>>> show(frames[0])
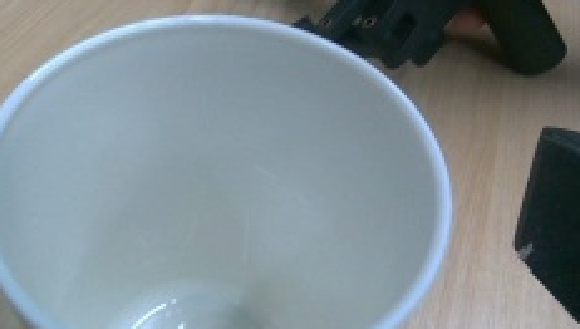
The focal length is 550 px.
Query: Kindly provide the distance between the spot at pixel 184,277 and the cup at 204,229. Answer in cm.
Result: ~2.2 cm.
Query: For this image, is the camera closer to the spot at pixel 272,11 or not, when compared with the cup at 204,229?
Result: Nope.
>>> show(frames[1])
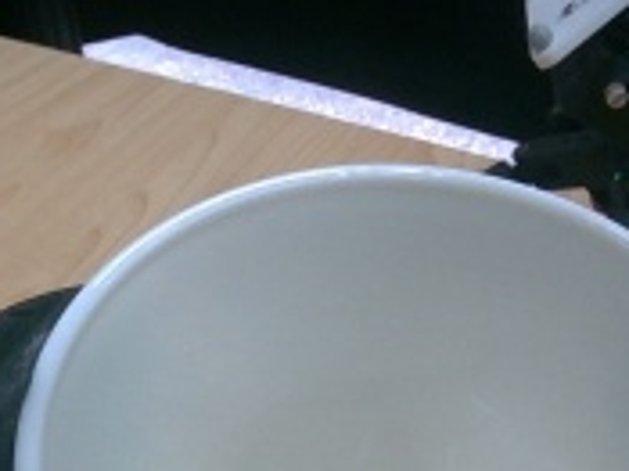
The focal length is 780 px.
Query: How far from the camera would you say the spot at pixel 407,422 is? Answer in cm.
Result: ~10.6 cm.
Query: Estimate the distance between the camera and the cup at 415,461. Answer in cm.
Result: ~11.1 cm.
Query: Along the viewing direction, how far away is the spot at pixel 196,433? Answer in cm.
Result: ~9.4 cm.
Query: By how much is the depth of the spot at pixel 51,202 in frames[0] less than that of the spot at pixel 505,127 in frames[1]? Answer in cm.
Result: 110.0 cm.
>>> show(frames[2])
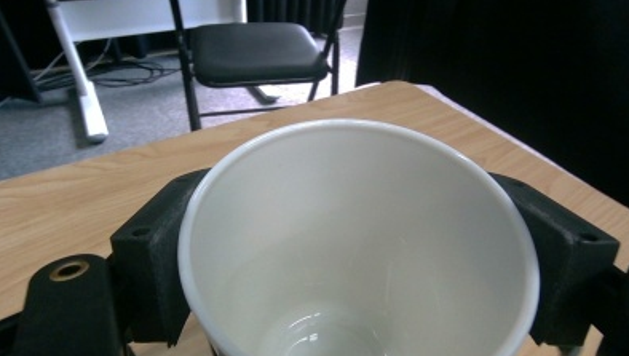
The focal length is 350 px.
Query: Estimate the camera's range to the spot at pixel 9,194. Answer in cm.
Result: ~28.5 cm.
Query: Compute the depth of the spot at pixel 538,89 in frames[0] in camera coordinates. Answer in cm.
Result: ~27.4 cm.
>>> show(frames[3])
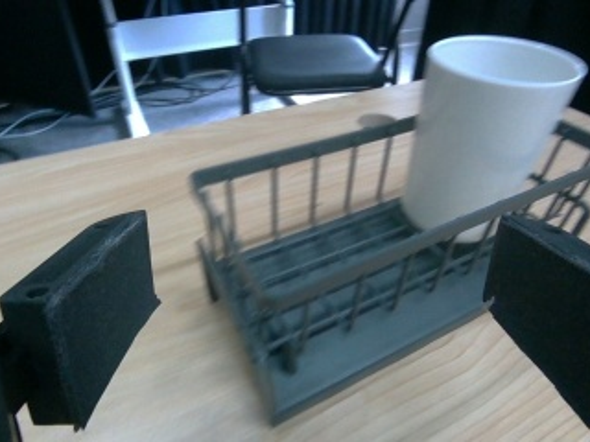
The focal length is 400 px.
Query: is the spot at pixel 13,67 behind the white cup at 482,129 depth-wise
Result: Yep.
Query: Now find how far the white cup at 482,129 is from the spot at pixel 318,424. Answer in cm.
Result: ~17.1 cm.
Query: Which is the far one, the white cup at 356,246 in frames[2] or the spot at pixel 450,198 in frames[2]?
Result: The white cup at 356,246 in frames[2].
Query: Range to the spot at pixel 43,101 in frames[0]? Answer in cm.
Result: ~8.6 cm.
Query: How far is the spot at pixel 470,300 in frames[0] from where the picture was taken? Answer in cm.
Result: ~19.4 cm.
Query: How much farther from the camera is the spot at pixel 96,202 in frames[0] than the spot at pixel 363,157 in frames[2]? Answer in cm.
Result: 2.2 cm.
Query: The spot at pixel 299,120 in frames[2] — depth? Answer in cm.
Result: ~40.3 cm.
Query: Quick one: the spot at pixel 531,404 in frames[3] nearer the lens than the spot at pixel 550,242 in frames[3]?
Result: Nope.
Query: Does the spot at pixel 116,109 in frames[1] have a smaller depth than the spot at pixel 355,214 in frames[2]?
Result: Nope.
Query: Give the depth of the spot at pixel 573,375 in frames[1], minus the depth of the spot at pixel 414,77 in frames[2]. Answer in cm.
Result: -131.0 cm.
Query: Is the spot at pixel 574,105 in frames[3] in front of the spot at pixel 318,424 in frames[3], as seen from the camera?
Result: Nope.
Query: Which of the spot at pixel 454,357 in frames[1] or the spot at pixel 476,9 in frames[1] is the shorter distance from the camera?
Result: The spot at pixel 454,357 in frames[1].
